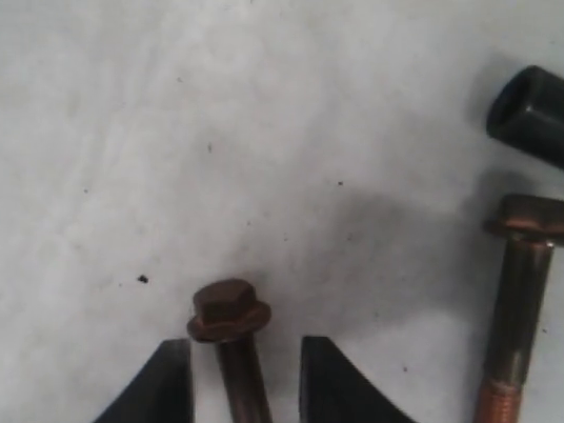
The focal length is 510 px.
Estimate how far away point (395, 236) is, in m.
0.133
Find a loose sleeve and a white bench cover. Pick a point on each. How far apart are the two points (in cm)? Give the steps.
Loose sleeve: at (538, 115), depth ≈ 11.5 cm
White bench cover: at (59, 158), depth ≈ 13.0 cm
Gap in the image plane ≈ 11.2 cm
Depth gap = 13.0 - 11.5 = 1.5 cm
Straight-line distance = √(gap in the image plane² + depth gap²) = √(11.2² + 1.5²) = 11.3 cm
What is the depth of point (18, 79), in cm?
12.8
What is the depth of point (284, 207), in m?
0.132
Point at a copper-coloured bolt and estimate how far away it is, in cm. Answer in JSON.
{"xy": [242, 406], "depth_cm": 12.9}
